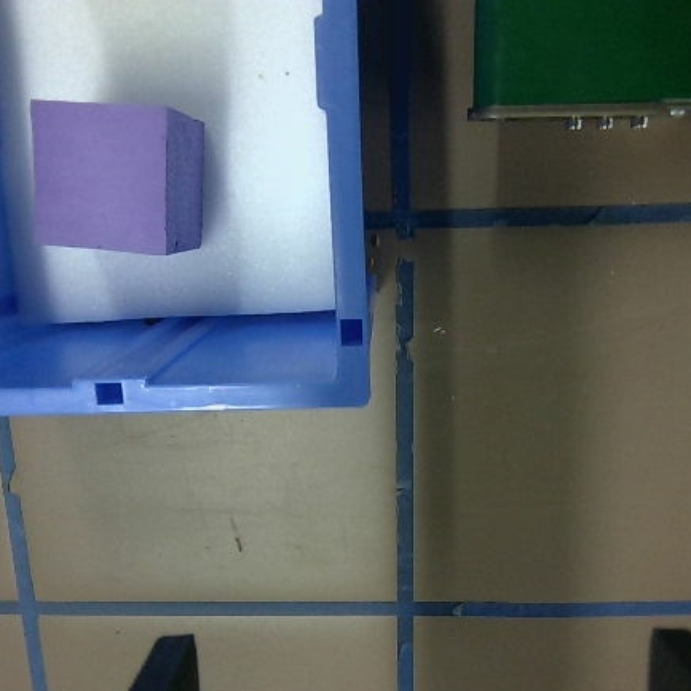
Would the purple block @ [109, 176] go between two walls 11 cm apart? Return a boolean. True
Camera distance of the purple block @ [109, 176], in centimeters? Approximately 31.2 cm.
